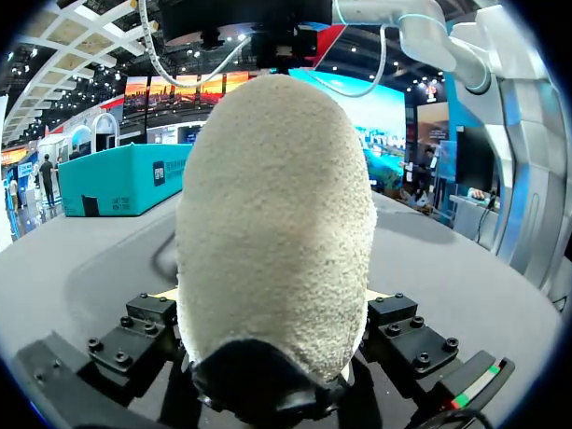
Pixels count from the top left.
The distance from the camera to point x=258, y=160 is five centimetres.
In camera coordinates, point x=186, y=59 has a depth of three hundred sixty-one centimetres.
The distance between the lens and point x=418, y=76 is two hundred ninety-nine centimetres.
